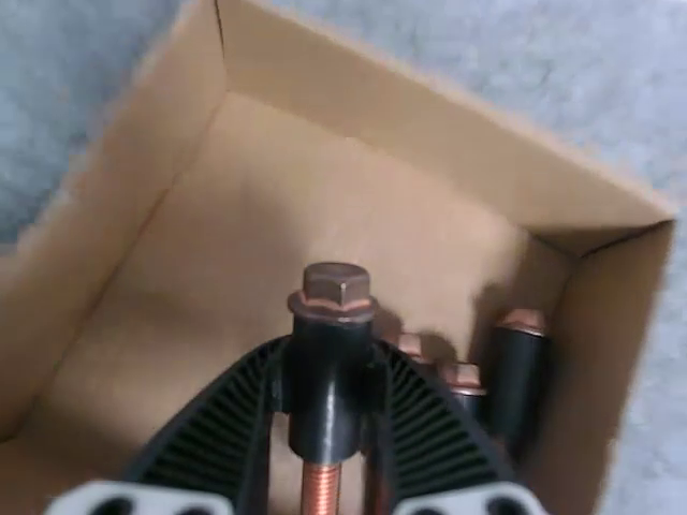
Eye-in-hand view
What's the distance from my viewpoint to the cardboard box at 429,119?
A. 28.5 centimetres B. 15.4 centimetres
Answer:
B.
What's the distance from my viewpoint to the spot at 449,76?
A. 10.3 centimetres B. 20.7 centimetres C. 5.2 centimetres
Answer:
B.
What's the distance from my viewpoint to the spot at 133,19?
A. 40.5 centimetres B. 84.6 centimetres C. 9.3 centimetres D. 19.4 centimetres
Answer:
D.
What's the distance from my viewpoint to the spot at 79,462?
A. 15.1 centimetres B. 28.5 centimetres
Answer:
A.
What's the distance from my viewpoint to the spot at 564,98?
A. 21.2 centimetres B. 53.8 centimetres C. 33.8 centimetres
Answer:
A.
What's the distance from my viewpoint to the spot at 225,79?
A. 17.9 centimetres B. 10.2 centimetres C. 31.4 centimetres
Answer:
A.
